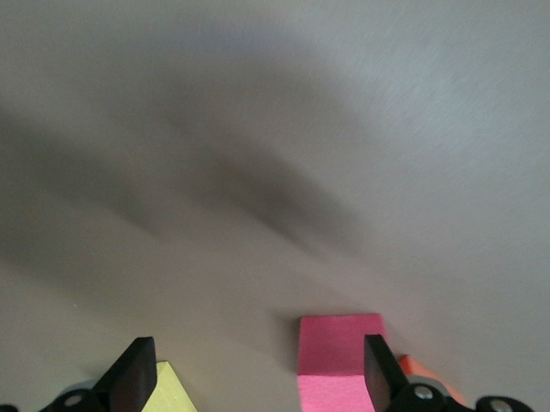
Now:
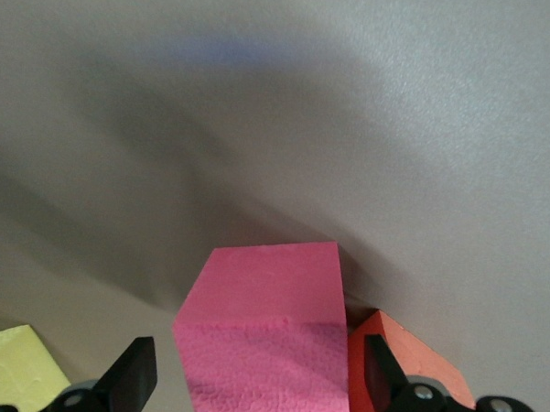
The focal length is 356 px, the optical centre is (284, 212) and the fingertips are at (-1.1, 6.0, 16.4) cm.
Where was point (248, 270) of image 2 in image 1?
[330, 337]
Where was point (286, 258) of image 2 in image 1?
[351, 326]
